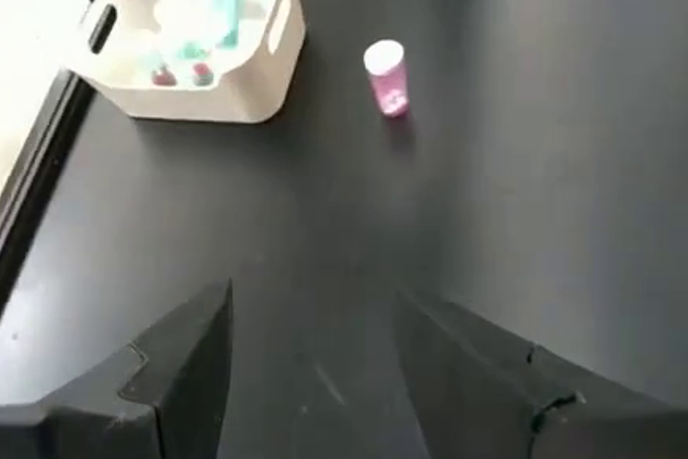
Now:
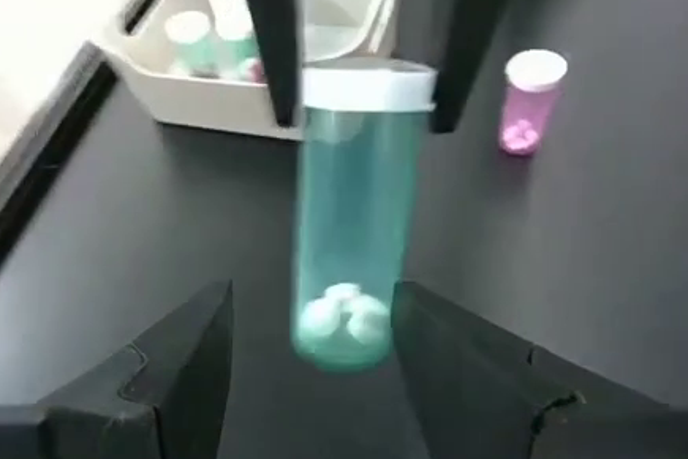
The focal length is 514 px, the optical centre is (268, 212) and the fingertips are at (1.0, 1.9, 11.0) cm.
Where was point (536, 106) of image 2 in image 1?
[392, 82]
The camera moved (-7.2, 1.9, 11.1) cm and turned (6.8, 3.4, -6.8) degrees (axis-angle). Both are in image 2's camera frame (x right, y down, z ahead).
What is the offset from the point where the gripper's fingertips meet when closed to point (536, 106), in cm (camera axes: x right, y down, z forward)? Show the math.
Same point in image 1: (392, 82)
Lens distortion: small
Corrected for the turn = (392, 82) rotated by (-6.8, -3.4, 6.8) degrees = (368, 160)
Disparity in x = 368 − 536 = -168 px
Pixels from centre = 368 − 268 = 100 px
Depth = (focal length × move right − pixels from centre × move ahead) ÷ disparity = (514 × (-7.2) − 100 × 11.1) ÷ (-168) = (-3700.8 − 1110) ÷ (-168) = -4810.8 ÷ (-168) = 28.6 cm
Right of the camera ≈ 15.1 cm
Down from the camera ≈ -5.9 cm
Offset = (right, down, depth) − fingertips = (15.1, -5.9, 28.6) − (1.0, 1.9, 11.0) = (14.1, -7.8, 17.6) cm
Would the fingertips close on that exact spot? no
